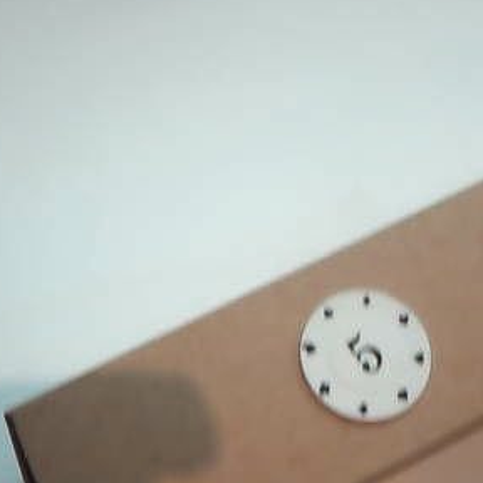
[request] Determine the physical width of the white chip at [364, 346]. [cm]
[reply] 3.8 centimeters.
[request] please estimate depth for the white chip at [364, 346]
[cm]
[reply] 22.3 centimeters.
